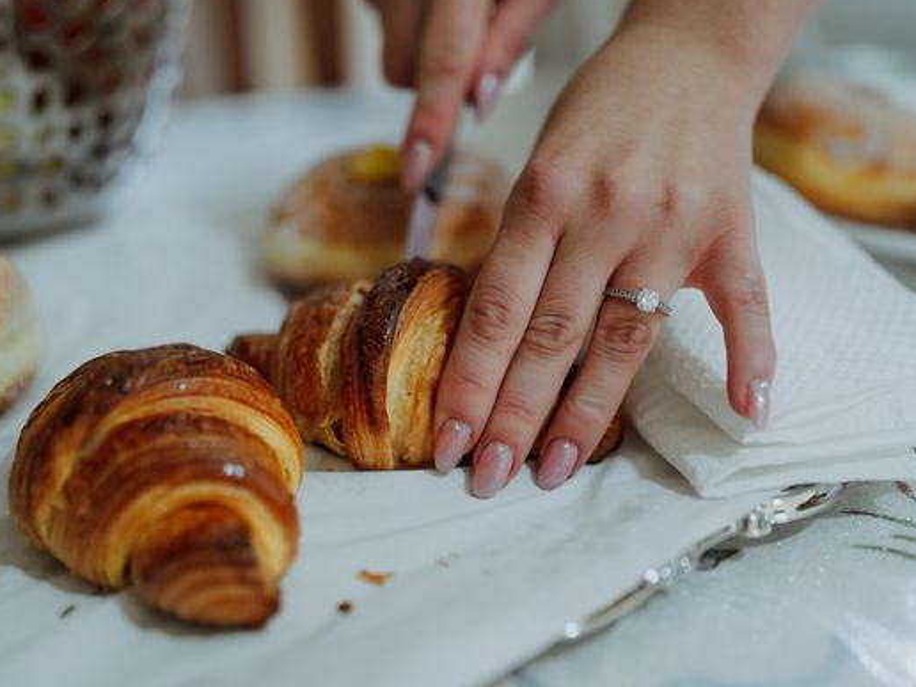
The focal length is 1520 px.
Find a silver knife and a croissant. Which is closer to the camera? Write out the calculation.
Silver knife: pixel (426, 208), depth ≈ 61.3 cm
Croissant: pixel (371, 363), depth ≈ 45.5 cm
Comparison: 45.5 < 61.3
Closer to the camera: croissant
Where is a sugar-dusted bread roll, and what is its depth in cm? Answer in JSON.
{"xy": [377, 217], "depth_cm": 62.7}
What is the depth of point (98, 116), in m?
0.63
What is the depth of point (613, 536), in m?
0.42
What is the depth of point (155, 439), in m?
0.41
